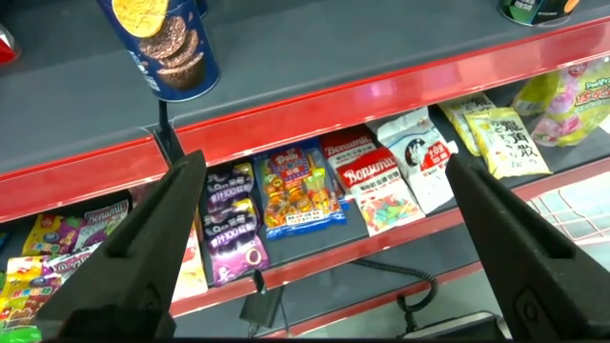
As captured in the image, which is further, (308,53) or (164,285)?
(308,53)

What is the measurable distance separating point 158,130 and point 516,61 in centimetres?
34.9

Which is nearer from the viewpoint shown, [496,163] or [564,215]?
[496,163]

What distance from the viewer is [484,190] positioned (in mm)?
102

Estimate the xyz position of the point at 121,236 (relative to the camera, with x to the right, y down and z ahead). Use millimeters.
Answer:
(-48, 16, 82)

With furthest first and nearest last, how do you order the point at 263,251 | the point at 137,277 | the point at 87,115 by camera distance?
the point at 263,251 → the point at 87,115 → the point at 137,277

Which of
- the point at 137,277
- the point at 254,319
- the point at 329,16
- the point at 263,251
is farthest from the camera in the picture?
the point at 254,319

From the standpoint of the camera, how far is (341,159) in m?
0.704

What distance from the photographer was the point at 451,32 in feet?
1.014

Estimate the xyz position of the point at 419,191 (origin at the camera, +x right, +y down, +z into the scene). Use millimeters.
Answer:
(249, 32, 665)

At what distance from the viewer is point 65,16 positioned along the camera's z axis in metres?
0.379

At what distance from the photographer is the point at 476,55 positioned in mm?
296

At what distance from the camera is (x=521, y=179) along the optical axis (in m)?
0.674

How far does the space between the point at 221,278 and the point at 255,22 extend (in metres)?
0.457

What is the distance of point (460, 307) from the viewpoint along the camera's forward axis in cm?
97.2

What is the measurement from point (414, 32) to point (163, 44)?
23.7cm

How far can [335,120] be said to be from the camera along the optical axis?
0.969ft

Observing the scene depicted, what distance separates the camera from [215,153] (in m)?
0.283

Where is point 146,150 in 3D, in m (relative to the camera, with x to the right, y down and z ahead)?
(-0.135, -0.022, 0.265)

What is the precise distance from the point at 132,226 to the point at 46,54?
14.49 inches

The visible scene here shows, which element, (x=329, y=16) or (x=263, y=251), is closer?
(x=329, y=16)

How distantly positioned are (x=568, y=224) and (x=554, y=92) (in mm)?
688

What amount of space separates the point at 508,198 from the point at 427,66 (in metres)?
0.228
